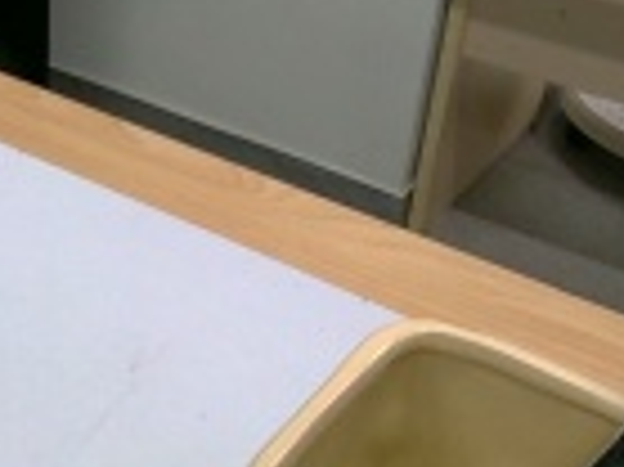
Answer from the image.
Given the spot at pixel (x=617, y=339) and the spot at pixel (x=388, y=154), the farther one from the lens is the spot at pixel (x=388, y=154).
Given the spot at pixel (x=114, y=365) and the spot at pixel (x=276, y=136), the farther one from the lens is the spot at pixel (x=276, y=136).
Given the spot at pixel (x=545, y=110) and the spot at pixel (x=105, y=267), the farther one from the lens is the spot at pixel (x=545, y=110).
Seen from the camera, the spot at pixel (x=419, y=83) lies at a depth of 5 feet.
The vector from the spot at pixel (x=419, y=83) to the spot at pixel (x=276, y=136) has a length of 1 foot.
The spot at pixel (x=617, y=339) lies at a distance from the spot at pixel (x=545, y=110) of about 6 feet.
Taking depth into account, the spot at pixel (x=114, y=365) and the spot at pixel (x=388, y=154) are 4 feet apart.
